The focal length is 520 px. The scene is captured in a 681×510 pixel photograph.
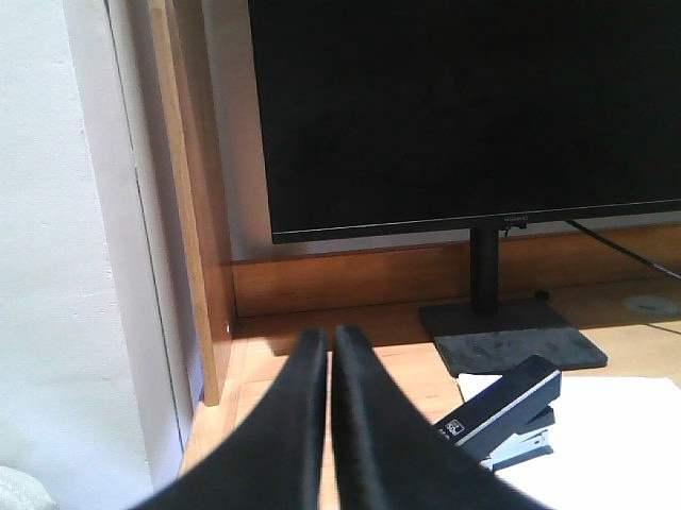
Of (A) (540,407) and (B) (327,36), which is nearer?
(A) (540,407)

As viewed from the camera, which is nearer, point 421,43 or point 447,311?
point 421,43

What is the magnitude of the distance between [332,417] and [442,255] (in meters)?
0.681

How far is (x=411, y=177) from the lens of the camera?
567 mm

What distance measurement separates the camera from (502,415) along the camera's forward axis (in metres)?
0.408

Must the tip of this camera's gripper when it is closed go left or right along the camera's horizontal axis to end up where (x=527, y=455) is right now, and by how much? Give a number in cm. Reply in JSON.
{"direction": "right", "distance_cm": 16.2}

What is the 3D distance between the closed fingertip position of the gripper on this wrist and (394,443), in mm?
48

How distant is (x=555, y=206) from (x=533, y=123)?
0.095m

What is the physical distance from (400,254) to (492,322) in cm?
15.8

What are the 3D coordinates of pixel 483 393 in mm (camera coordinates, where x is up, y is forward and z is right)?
(-128, 430, 124)

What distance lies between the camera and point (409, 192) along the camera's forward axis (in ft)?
1.870

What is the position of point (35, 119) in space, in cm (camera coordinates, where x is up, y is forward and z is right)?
(10.3, 46.3, -25.7)

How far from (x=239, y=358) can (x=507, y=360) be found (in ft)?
1.041

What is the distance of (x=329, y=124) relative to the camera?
551 mm

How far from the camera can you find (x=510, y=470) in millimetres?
431

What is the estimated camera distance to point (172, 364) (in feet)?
2.210

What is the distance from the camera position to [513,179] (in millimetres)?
571

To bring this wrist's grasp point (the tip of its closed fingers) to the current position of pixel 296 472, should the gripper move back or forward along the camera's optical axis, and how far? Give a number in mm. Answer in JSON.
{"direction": "back", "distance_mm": 55}

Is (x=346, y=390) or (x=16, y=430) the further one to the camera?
(x=16, y=430)

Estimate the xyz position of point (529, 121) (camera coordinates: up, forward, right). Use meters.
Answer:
(0.121, 0.558, 0.210)

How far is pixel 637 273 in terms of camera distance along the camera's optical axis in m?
0.808

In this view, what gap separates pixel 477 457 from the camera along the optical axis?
0.409 m

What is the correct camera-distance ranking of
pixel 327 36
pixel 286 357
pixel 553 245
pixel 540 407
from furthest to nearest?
pixel 553 245, pixel 286 357, pixel 327 36, pixel 540 407

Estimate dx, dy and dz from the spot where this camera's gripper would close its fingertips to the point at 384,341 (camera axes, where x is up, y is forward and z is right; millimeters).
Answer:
(-105, 552, 69)

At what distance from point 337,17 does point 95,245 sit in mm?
325

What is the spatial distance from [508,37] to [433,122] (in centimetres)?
11.1

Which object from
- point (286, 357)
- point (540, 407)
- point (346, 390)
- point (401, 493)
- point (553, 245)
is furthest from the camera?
point (553, 245)
